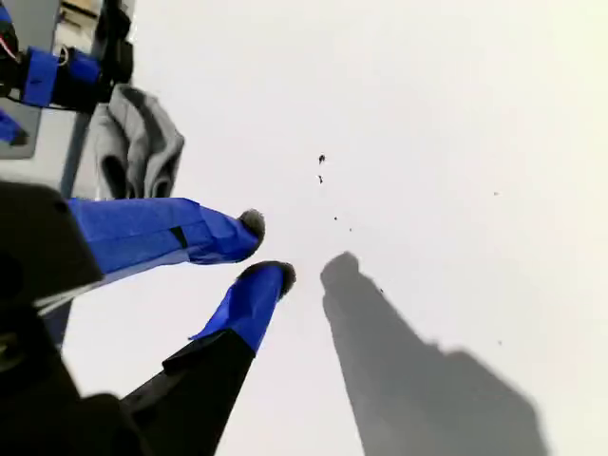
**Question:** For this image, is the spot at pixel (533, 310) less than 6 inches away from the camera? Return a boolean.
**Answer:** true

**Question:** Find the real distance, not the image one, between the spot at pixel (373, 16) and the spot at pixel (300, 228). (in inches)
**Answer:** 3.3 inches

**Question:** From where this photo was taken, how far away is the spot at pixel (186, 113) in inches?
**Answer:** 11.1 inches

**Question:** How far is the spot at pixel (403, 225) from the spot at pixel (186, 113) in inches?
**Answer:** 7.8 inches

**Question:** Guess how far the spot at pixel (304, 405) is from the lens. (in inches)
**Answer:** 6.2 inches

